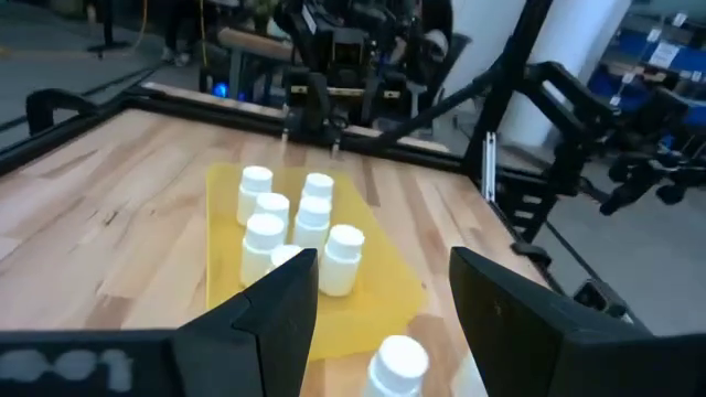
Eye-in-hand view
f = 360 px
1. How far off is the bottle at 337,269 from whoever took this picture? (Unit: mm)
About 368mm
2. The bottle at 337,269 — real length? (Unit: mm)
About 77mm
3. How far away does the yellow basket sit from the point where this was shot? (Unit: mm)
About 296mm
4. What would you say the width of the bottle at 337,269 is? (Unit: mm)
About 36mm
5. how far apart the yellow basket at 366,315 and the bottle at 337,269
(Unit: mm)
About 82mm
